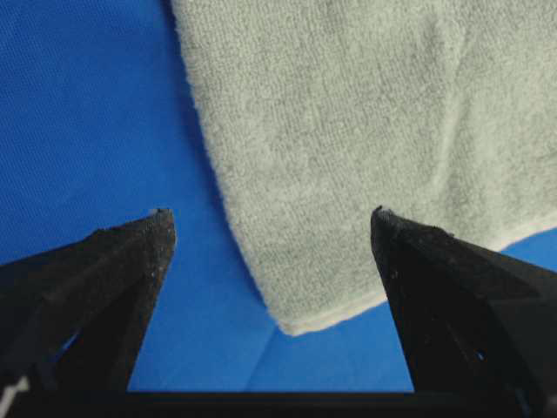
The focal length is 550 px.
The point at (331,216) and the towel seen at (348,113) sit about 47 mm from each other.
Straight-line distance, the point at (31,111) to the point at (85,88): 26 mm.
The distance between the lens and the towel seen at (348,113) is 249 mm.
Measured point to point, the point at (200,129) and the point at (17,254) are 102 mm apart.
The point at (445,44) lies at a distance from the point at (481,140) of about 48 mm.
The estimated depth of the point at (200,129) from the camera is 252 mm.
